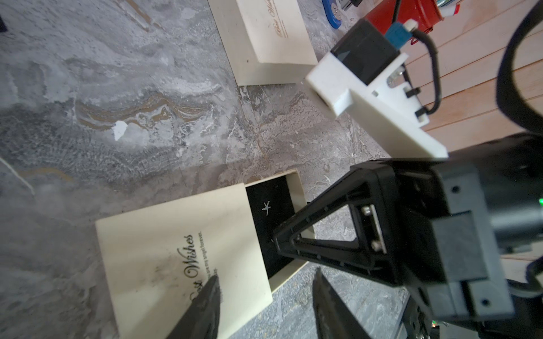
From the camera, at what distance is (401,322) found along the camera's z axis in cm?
29.6

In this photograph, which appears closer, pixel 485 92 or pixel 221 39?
pixel 221 39

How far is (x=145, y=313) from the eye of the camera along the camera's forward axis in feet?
0.282

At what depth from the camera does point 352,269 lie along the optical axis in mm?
124

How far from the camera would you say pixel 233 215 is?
0.394ft

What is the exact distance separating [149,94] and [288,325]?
0.213 m

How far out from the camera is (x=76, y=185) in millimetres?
106

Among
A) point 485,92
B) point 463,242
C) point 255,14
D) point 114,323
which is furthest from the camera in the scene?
point 485,92

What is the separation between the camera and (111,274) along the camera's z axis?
3.21 inches

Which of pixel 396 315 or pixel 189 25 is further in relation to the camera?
pixel 396 315

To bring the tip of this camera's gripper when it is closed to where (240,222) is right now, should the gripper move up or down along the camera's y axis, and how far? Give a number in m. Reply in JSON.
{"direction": "up", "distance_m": 0.021}

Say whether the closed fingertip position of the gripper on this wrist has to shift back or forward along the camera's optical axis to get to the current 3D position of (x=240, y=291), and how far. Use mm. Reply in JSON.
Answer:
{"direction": "forward", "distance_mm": 18}

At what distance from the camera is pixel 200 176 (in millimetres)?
148

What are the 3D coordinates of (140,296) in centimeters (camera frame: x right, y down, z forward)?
(-5.7, 5.2, 8.6)

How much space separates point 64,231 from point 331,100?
158 mm

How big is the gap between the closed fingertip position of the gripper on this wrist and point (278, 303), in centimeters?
9.6

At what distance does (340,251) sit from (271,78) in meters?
0.161

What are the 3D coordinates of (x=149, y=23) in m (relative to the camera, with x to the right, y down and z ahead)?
(-0.089, -0.107, 0.145)

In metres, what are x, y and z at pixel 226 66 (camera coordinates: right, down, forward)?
(-0.038, -0.095, 0.180)

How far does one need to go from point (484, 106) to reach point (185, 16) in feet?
2.125

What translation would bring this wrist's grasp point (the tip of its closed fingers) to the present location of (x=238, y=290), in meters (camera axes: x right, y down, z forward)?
(-0.017, 0.015, 0.018)

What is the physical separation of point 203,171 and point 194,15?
0.436ft

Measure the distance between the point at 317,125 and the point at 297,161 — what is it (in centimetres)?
6.6

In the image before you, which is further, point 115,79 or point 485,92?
point 485,92

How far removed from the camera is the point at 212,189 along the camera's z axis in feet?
0.498

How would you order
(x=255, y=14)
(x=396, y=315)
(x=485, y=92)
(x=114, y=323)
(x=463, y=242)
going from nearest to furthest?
(x=463, y=242), (x=114, y=323), (x=255, y=14), (x=396, y=315), (x=485, y=92)

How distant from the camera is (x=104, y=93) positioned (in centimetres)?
12.1
